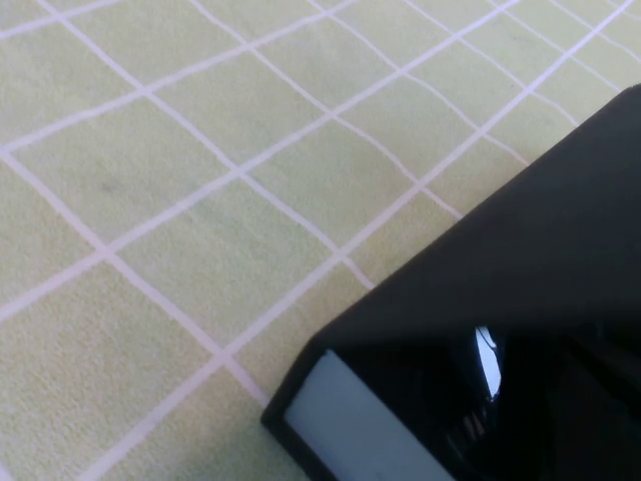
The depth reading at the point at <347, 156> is 19.6 cm.
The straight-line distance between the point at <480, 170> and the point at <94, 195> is 13.0 cm.
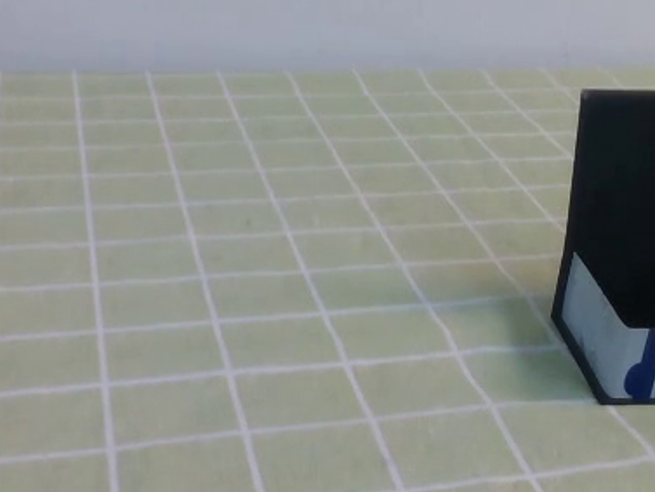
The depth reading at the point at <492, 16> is 75.4 cm.
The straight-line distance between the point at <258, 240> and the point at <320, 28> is 26.0 cm.
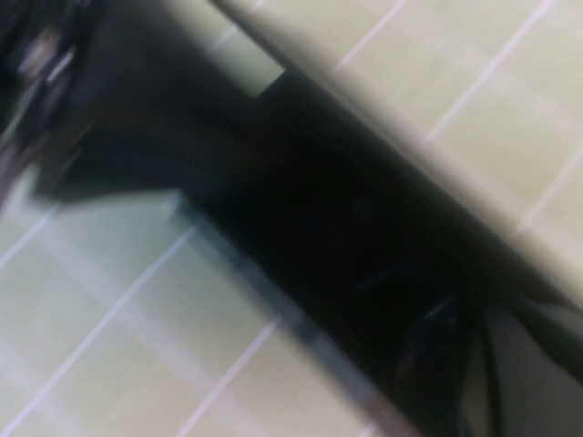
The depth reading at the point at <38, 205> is 22.2 cm.
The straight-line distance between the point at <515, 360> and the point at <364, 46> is 17.4 cm.
